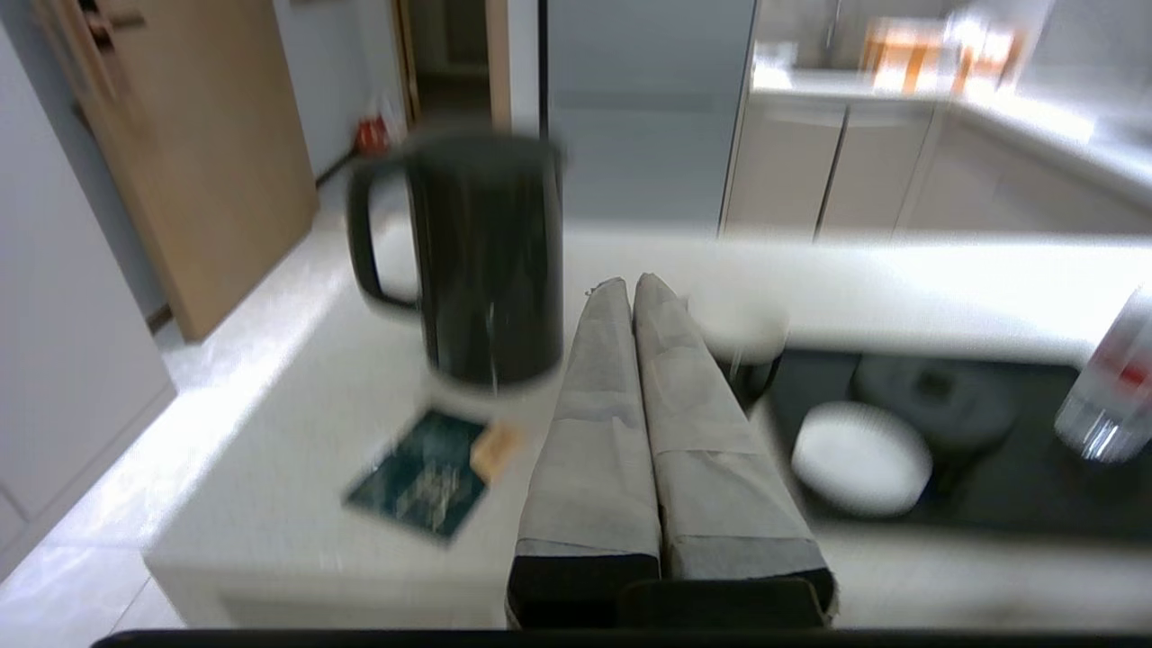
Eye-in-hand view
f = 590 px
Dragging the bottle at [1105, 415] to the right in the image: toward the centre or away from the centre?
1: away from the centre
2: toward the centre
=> 1
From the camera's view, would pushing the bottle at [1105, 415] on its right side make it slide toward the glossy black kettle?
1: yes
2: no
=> 1
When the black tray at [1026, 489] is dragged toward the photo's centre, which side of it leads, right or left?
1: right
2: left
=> 2
